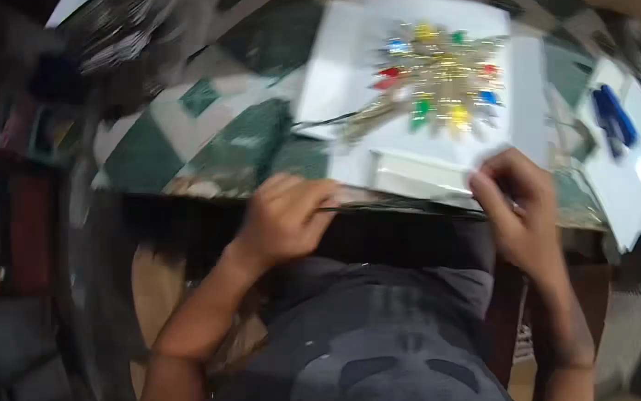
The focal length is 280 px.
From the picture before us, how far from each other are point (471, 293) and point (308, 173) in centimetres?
35.8

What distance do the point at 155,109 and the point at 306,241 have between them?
0.376 m

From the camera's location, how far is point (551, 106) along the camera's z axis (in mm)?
302

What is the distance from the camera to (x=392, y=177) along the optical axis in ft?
1.064

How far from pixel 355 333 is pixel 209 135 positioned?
0.345 meters

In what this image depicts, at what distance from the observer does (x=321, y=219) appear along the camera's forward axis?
325mm

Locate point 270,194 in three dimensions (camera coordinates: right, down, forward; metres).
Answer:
(-0.055, -0.006, 0.310)

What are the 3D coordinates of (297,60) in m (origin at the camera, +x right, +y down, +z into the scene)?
(-0.036, -0.206, 0.382)

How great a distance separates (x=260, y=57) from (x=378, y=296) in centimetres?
39.9

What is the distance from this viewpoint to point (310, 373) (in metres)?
0.234

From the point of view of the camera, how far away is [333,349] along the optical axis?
0.887 ft

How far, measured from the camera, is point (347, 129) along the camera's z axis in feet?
1.167

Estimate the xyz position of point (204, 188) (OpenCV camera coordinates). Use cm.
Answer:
(-17.3, -1.9, 39.9)

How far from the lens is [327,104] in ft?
1.179

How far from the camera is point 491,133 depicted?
313 mm

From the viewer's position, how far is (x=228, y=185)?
1.281 feet
